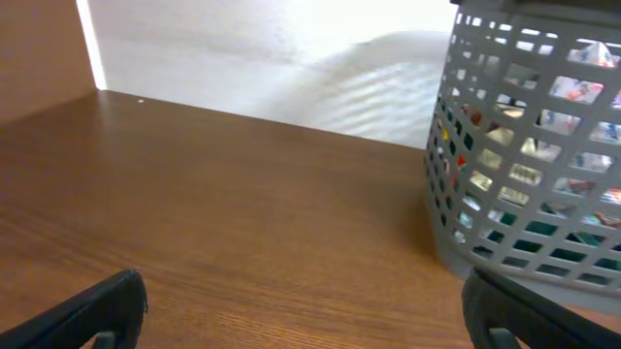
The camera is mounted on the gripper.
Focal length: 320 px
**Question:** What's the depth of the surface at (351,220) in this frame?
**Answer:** approximately 398 millimeters

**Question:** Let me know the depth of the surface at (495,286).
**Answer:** approximately 81 millimeters

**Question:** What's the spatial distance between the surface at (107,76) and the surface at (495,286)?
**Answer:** approximately 786 millimeters

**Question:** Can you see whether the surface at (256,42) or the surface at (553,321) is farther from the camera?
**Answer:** the surface at (256,42)

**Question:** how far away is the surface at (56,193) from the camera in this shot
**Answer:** approximately 370 millimeters

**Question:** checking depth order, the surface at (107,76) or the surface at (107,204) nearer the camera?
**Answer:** the surface at (107,204)

